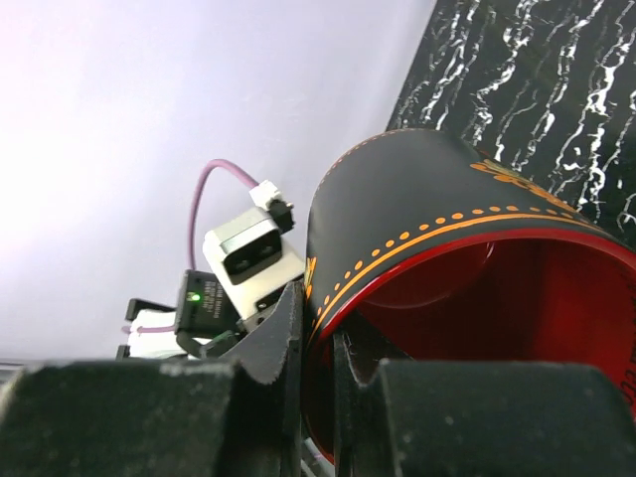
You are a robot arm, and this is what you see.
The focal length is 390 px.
which one closer to camera, point x=495, y=351 or point x=307, y=79? Answer in a sentence.
Out of point x=495, y=351 and point x=307, y=79, closest to the camera is point x=495, y=351.

quick q: point x=339, y=123 farther from cam than point x=157, y=204?
yes

Given point x=27, y=126 and point x=358, y=134, return the one farther from the camera. Answer in a sentence.
From the camera's viewpoint, the farther of point x=27, y=126 and point x=358, y=134 is point x=358, y=134.

Estimate the camera's range to point x=393, y=84. Round it. Answer in a sentence.
Along the camera's viewing axis, point x=393, y=84 is 83 centimeters out.

Let me check the distance from point x=27, y=126 to point x=393, y=84. Round it. Answer in a sentence.
distance from point x=27, y=126 to point x=393, y=84 is roughly 67 centimeters

